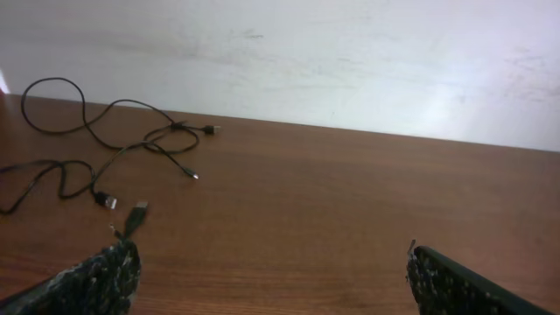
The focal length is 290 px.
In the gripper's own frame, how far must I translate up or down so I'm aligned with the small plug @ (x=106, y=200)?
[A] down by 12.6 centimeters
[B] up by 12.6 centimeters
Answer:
A
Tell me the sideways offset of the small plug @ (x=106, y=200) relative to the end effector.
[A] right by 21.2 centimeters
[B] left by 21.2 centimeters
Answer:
B
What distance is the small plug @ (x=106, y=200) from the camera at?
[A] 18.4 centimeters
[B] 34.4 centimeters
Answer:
B
